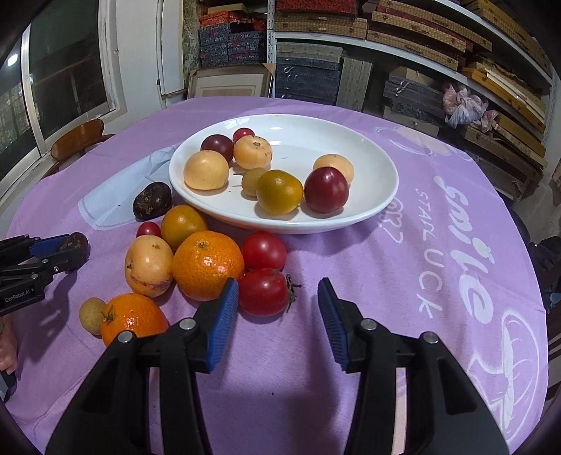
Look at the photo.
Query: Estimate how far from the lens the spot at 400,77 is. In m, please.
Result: 0.812 meters.
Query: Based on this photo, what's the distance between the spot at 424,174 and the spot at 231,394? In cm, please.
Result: 37.1 centimeters.
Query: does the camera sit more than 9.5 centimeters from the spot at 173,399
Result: No.
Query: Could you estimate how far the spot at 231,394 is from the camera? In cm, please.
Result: 9.9 centimeters.
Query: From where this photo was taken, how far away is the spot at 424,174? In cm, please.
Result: 28.0 centimeters.
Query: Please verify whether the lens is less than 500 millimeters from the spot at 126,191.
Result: Yes.
